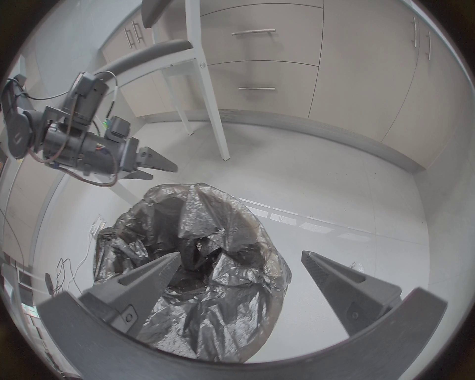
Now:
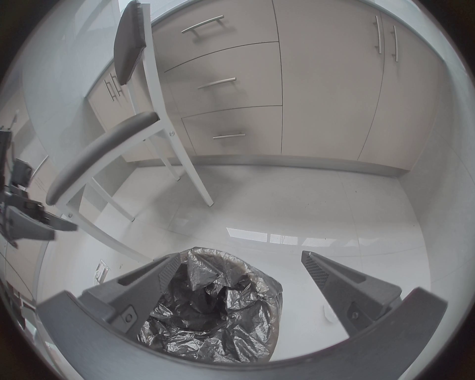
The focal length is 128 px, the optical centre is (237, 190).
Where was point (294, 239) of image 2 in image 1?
[314, 204]
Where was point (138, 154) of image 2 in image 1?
[151, 106]
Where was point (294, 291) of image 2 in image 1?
hidden
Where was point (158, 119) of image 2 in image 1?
[191, 47]
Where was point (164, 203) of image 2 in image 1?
[174, 155]
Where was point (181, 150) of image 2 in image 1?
[209, 86]
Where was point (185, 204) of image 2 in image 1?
[198, 156]
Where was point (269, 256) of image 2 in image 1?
[287, 217]
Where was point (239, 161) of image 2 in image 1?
[260, 121]
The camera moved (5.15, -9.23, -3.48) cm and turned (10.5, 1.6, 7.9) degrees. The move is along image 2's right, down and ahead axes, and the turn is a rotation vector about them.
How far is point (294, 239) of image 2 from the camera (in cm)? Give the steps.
Match in image 1: (314, 204)
Lens distortion: too large to triangulate
Estimated depth ≈ 41.9 cm
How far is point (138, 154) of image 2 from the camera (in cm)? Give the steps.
Match in image 1: (151, 106)
Lens distortion: too large to triangulate
Estimated depth ≈ 79.7 cm
